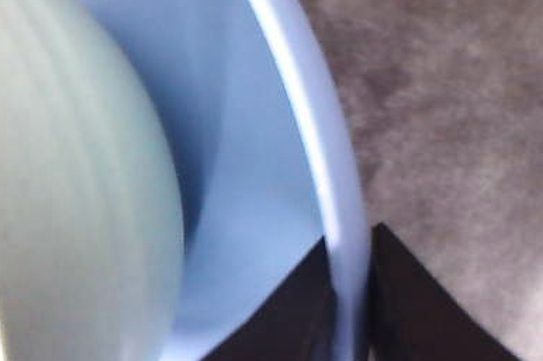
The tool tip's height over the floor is 24 millimetres.
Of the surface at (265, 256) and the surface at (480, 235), the surface at (480, 235) is lower.
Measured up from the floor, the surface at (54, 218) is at 71 millimetres.
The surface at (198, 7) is 23 millimetres above the floor.
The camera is 127 millimetres above the floor.
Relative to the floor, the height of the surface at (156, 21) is 21 millimetres.
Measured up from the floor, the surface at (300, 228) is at 25 millimetres.
